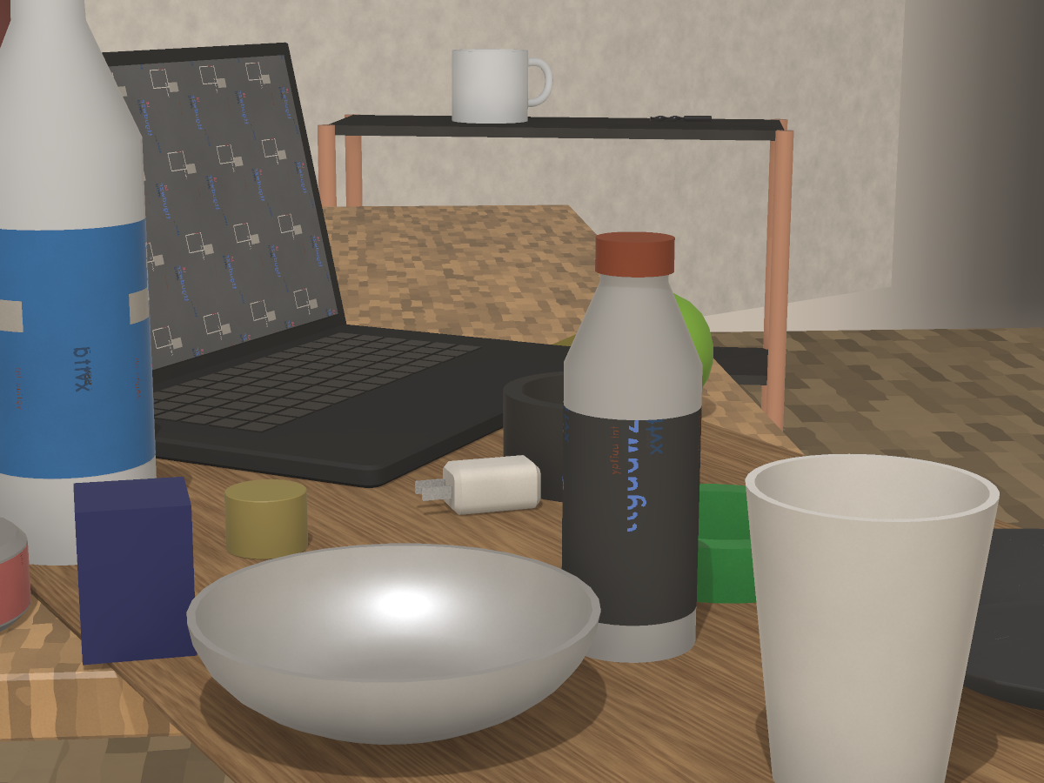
Would you say the spot at pixel column 687, row 227 or the bottle seen at column 633, row 454 is farther from the camera? the spot at pixel column 687, row 227
Which is at a greater distance from the camera, the block seen at column 134, row 569 or the cup seen at column 866, row 611? the block
In three-dimensional space, how far apart are the block seen at column 134, row 569 and the plug seen at column 485, row 485 in centimeters? 23.5 centimetres
Which of the spot at pixel column 170, row 19 and the spot at pixel column 565, row 136 is at the greater distance from the camera? the spot at pixel column 170, row 19
the camera and the spot at pixel column 839, row 664 more than 43 centimetres apart? (Y/N) Y
What distance separates the spot at pixel column 464, row 737 from the camera in centimeters? 63.4 centimetres
What's the range from the camera to the plug seen at column 485, row 485 in centimeters? 89.1 centimetres
Check which of the spot at pixel column 169, row 323 and the spot at pixel column 652, row 778 is farther from the camera. the spot at pixel column 169, row 323
